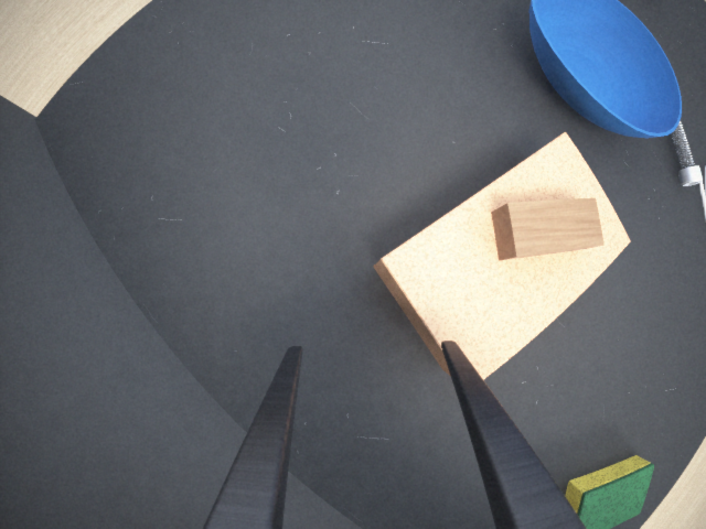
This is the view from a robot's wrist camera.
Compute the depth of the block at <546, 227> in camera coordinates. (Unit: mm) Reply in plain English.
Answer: It's about 168 mm away.
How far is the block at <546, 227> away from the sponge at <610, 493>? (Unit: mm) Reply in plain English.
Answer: Around 271 mm, point to point.
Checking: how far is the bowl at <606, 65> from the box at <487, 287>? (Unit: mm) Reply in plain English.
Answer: roughly 320 mm
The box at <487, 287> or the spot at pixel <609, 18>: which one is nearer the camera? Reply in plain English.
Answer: the box at <487, 287>
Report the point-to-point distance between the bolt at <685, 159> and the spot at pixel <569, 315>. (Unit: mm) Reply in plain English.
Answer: Roughly 253 mm in a straight line.
